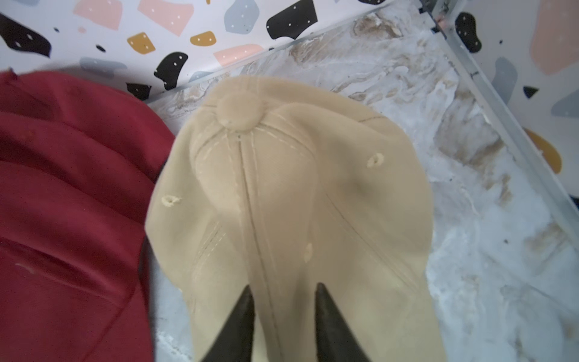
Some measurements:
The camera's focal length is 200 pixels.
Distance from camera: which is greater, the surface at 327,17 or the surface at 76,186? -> the surface at 327,17
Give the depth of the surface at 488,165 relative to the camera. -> around 6.3 inches
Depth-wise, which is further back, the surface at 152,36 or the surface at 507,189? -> the surface at 152,36
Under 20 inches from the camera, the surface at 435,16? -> yes
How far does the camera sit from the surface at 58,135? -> around 5.9 inches
